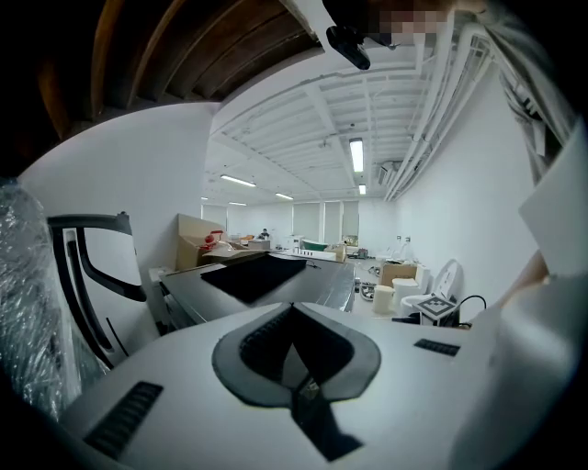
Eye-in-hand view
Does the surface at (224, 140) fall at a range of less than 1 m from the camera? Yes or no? no
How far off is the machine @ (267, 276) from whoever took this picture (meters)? 0.44
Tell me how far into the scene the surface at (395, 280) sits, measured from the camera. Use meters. 2.17
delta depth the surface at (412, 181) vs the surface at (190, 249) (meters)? 1.93
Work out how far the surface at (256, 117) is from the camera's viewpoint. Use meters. 1.62
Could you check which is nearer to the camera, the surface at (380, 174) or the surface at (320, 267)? surface at (320, 267)
